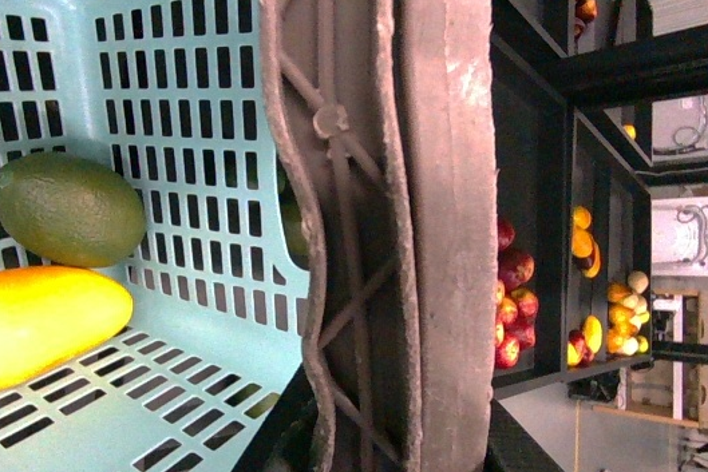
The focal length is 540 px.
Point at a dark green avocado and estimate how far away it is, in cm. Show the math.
Location: (70, 210)
Edge pixels: (57, 262), (80, 157)
Size in pixels = √((80 - 57)² + (262 - 157)²) = 107 px
Physical size ≈ 5.7 cm
Depth = focal length · physical size / size in pixels = 540 · 5.7 / 107 = 28.8 cm
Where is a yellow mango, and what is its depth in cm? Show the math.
Location: (7, 325)
Edge pixels: (8, 270), (26, 381)
Size in pixels = √((26 - 8)² + (381 - 270)²) = 112 px
Physical size ≈ 5.6 cm
Depth = focal length · physical size / size in pixels = 540 · 5.6 / 112 = 27.0 cm
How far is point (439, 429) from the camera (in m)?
0.071
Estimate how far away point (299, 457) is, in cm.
7.1
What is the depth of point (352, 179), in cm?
7.1
